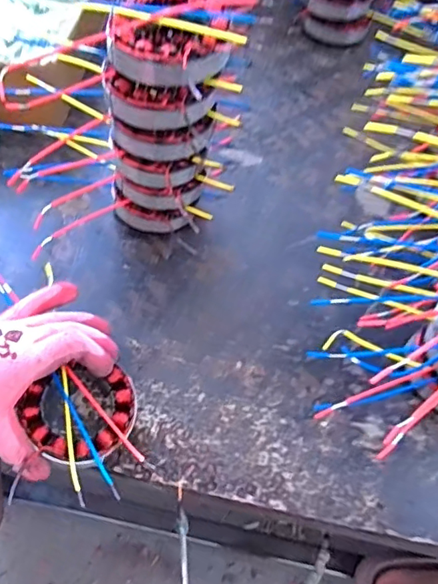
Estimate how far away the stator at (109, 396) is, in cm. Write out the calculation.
Edge pixels: (16, 413), (136, 413)
Physical span ≈ 8.9 cm
Span in pixels = 136 − 16 = 120 px
Focal length ≈ 520 px
Distance = focal length × physical span ÷ span in pixels = 520 × 8.9 ÷ 120 = 38.6 cm
